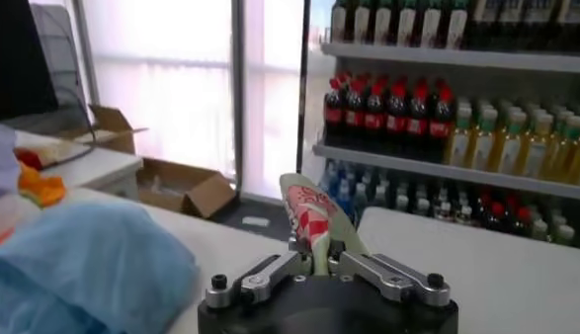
Comparing the blue cloth at pixel (89, 271) and point (521, 107), the more distant object is point (521, 107).
Measured from the camera, the closer of point (128, 106) and point (435, 74) is point (435, 74).
Point (440, 239) sits 547 millimetres from the camera.
The picture puts point (488, 101) at a depth of 1135 millimetres.
The estimated depth of point (493, 221) from the camera is 1057 millimetres.
The distance from the camera to point (267, 189) is 2120 millimetres.
